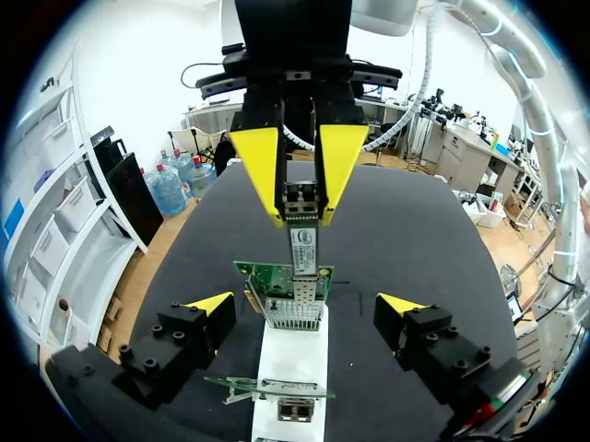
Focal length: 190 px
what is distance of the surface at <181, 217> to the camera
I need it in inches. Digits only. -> 59.2
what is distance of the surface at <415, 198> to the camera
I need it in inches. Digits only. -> 16.6
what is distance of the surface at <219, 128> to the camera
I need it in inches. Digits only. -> 106.4
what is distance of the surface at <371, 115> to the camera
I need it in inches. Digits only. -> 87.2
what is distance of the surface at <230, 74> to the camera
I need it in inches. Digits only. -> 3.6
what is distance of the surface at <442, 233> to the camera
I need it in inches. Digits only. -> 13.4
